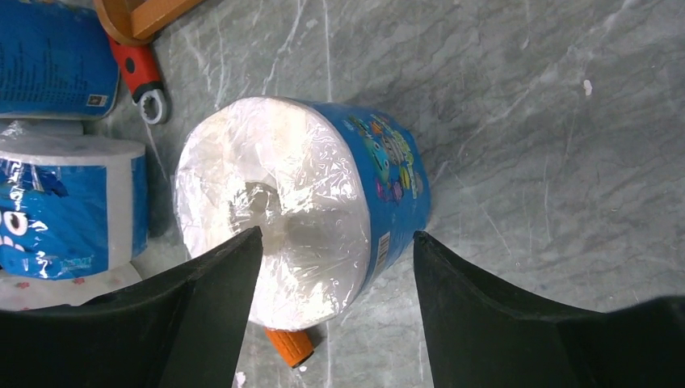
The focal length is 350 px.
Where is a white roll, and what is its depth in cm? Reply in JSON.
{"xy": [72, 177], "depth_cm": 26.2}
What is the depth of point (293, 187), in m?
0.15
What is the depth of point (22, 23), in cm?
26.8
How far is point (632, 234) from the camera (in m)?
0.19
